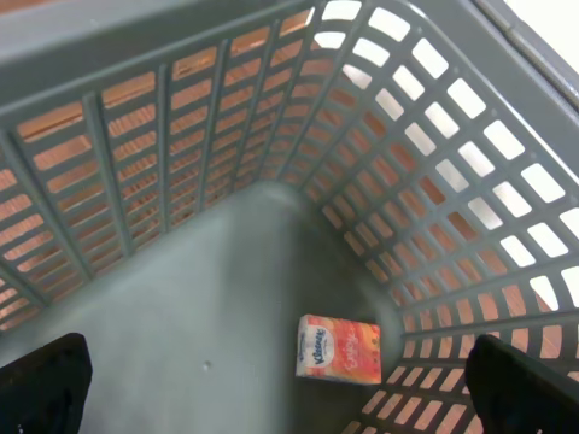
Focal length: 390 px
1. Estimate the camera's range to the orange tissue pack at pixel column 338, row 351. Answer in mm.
343 mm
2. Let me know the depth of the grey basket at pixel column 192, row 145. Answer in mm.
257 mm
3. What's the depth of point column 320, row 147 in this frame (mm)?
354 mm
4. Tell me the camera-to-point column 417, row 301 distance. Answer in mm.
372 mm
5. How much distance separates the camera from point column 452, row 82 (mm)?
246 mm
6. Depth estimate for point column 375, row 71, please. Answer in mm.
276 mm
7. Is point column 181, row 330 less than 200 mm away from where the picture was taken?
no
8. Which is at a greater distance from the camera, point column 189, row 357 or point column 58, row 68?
point column 189, row 357
